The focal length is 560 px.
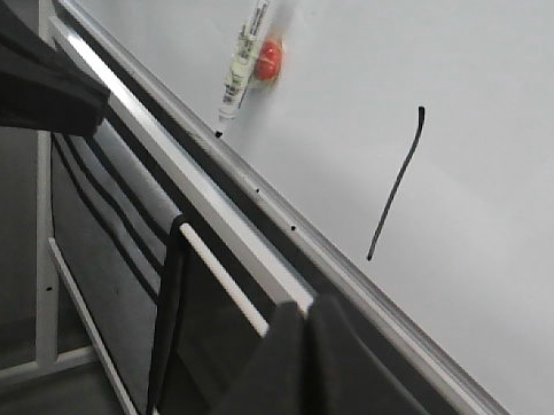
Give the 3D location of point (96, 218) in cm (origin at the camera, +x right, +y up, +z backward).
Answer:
(-22.4, -1.3, -71.9)

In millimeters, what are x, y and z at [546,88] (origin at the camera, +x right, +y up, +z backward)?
(107, 47, -217)

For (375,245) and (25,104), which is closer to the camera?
(25,104)

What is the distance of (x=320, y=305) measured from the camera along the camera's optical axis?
4.23 inches

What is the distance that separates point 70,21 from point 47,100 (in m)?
0.58

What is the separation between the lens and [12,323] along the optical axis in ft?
4.00

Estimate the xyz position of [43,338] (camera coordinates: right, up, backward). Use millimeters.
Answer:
(-465, -261, -1168)

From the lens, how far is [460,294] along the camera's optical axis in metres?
0.27

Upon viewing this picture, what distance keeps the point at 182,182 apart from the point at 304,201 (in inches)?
6.93

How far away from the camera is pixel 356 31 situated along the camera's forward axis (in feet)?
0.98

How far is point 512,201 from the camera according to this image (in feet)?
0.78

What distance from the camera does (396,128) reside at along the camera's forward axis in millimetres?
286

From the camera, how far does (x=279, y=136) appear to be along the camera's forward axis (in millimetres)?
376

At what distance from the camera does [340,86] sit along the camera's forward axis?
317 millimetres

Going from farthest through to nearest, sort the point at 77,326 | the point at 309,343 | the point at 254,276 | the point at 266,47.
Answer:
1. the point at 77,326
2. the point at 254,276
3. the point at 266,47
4. the point at 309,343

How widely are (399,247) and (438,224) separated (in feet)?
0.10

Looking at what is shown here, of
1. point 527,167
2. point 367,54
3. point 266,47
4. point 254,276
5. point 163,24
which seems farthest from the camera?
point 163,24

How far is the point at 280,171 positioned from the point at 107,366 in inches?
21.26

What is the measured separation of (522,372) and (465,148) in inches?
4.03

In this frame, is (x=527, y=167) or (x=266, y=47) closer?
(x=527, y=167)

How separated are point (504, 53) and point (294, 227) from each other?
179 mm

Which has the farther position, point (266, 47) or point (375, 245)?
point (266, 47)

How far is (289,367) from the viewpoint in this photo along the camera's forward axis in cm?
8.6
